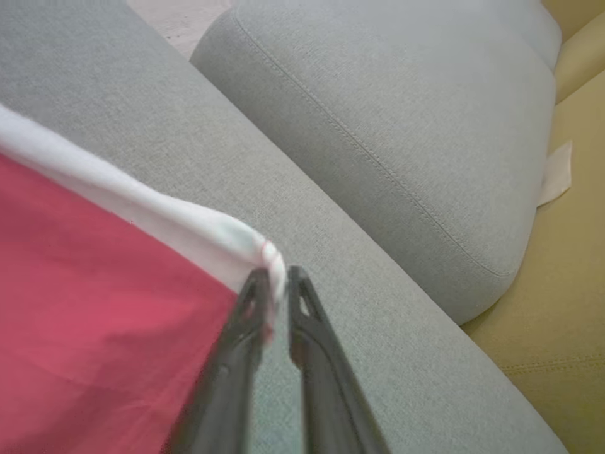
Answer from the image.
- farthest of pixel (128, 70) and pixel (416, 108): pixel (416, 108)
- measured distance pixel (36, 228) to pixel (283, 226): 14 centimeters
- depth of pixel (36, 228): 13 centimeters
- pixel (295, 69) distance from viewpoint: 41 centimeters
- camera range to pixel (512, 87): 72 centimeters
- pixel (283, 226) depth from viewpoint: 22 centimeters
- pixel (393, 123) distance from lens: 42 centimeters
